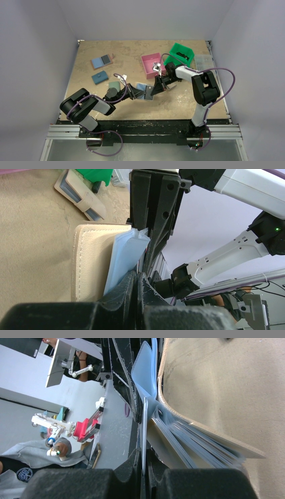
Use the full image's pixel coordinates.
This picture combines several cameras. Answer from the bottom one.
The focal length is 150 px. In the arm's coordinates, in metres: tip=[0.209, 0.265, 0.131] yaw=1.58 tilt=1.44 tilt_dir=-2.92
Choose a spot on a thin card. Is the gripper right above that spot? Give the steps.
Thin card: at (144, 422)
Spot straight below the gripper: (214, 471)
Offset right in the image ≈ 0.036 m (measured parallel to the ground, though from here the point appears left of the landing spot)
Offset up in the image ≈ 0.013 m
Image right, in the arm's axes = (cos(yaw), sin(yaw)) = (cos(1.58), sin(1.58)) = (-0.009, 1.000)
Image up, in the arm's axes = (-sin(yaw), cos(yaw)) = (-1.000, -0.009)
Move = offset right * image right + offset up * image up = 0.036 * (-0.009, 1.000) + 0.013 * (-1.000, -0.009) = (-0.013, 0.036) m
New position = tip + move = (0.209, 0.265) + (-0.013, 0.036) = (0.196, 0.301) m
Distance to move = sqrt((-0.013)^2 + 0.036^2) = 0.038 m
Lined up (within 0.02 m)? 0.038 >= 0.02, so no
